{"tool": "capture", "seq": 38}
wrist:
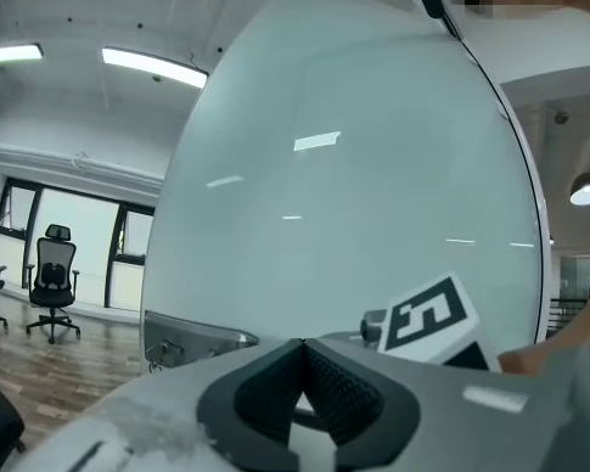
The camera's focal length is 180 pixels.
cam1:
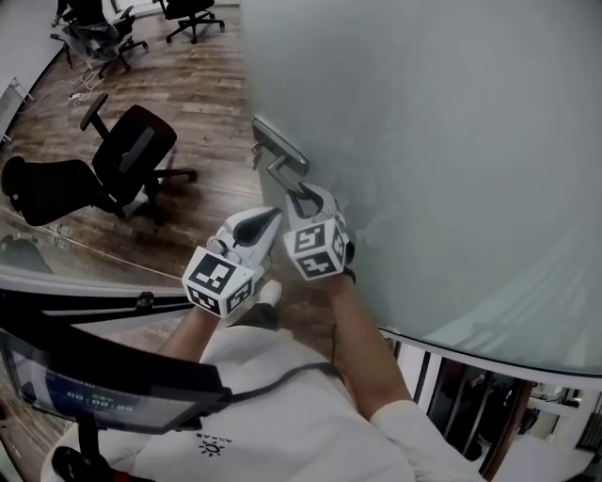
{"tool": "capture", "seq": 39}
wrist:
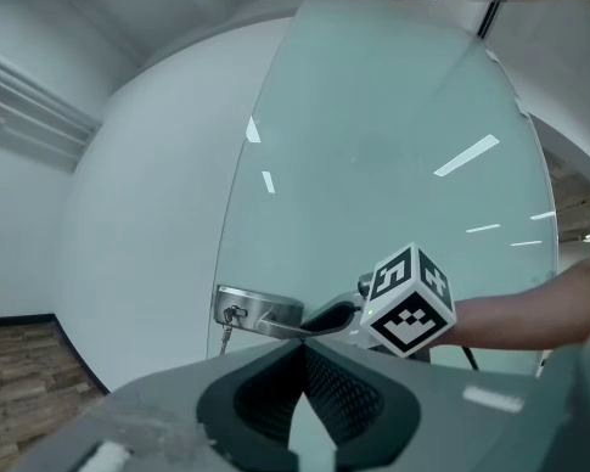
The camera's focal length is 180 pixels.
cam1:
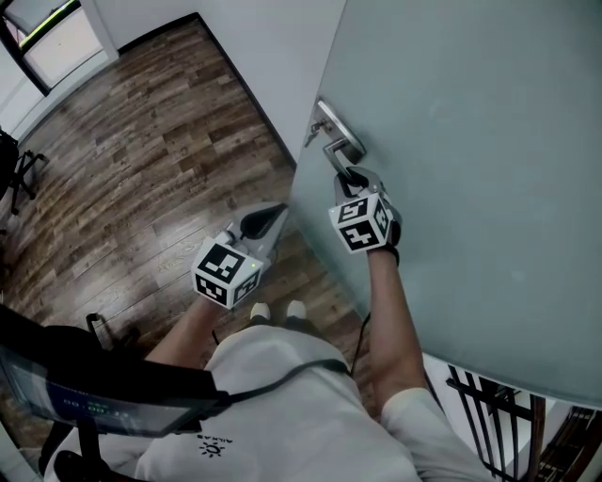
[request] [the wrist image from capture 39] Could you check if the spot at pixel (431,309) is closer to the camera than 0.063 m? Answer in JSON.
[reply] {"estimate": false}
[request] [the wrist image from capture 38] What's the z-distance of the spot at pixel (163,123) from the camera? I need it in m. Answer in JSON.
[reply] {"estimate_m": 2.29}
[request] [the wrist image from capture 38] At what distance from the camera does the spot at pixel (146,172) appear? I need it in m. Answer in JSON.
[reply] {"estimate_m": 2.18}
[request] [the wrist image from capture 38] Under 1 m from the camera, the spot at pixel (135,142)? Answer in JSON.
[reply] {"estimate": false}
